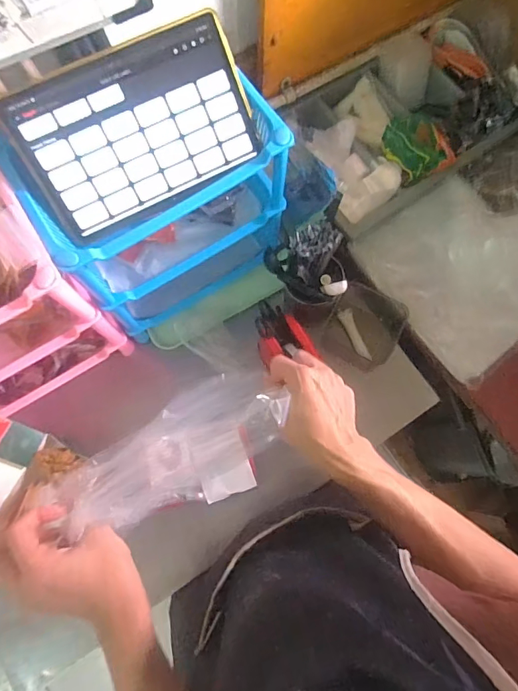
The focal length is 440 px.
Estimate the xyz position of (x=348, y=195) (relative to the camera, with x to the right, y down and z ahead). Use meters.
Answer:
(0.163, -0.273, 0.771)

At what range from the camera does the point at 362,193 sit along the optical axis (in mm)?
759

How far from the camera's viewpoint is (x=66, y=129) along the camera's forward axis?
1.526ft

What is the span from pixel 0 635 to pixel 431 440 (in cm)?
106.6

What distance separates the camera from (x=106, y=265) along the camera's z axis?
65.9cm

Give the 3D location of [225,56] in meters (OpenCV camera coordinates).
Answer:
(-0.038, -0.332, 0.480)

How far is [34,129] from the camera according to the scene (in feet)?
1.492

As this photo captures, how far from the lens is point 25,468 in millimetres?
699

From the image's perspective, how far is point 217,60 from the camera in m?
0.478

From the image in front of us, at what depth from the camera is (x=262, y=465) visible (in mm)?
693

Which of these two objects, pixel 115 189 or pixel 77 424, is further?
pixel 77 424

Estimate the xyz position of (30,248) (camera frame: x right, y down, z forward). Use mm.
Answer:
(-244, -106, 465)

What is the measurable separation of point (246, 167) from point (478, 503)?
1103mm

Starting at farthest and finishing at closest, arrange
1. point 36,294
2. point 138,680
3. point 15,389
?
point 15,389
point 36,294
point 138,680

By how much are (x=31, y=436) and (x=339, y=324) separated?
54.9cm

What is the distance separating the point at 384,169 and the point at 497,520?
94.3 centimetres

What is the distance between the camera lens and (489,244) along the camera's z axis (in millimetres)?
775

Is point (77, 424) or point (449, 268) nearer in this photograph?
point (449, 268)

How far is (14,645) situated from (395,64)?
3.760 ft

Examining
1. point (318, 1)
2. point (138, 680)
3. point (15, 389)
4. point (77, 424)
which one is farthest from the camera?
point (77, 424)

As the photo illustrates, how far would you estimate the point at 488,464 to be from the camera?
977 mm

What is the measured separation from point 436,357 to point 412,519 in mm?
420

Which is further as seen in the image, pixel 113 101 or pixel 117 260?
pixel 117 260
